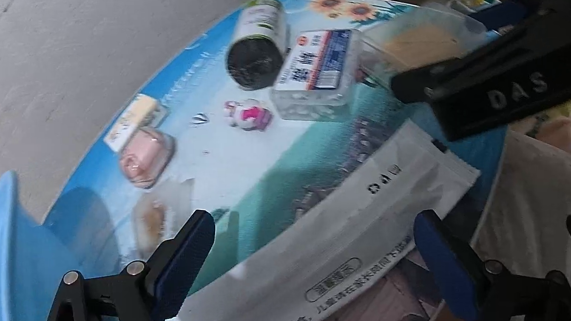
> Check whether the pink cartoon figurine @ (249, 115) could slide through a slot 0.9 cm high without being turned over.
No
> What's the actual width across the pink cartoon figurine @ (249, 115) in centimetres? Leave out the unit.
2.1
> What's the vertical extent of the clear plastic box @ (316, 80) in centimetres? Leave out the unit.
2.5
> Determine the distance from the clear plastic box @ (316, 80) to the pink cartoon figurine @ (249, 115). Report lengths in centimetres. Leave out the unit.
5.0
